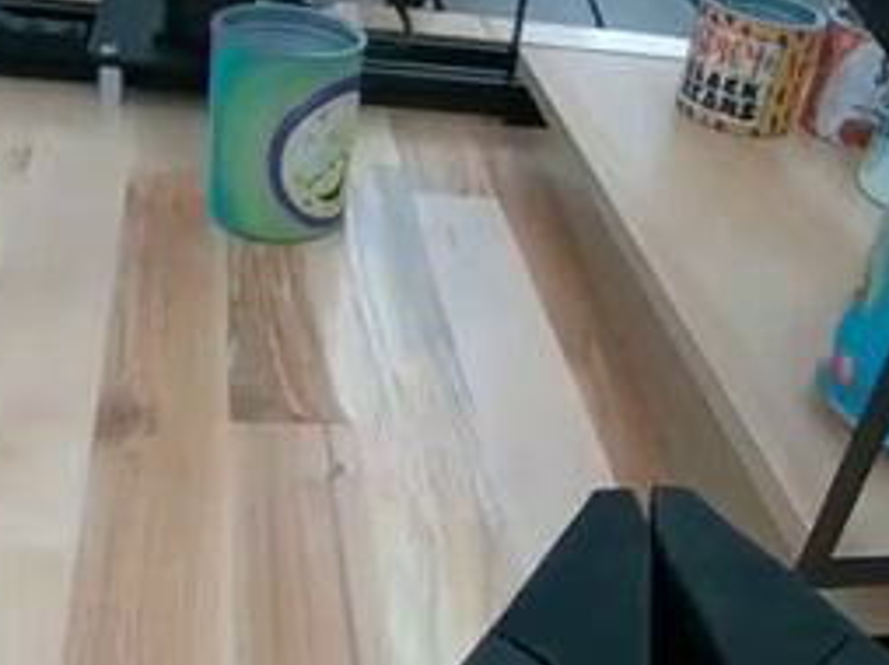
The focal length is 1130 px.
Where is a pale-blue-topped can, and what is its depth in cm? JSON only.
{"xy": [285, 47], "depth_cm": 47.8}
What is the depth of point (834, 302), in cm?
45.0
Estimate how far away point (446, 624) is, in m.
0.333
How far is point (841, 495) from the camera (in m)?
0.310
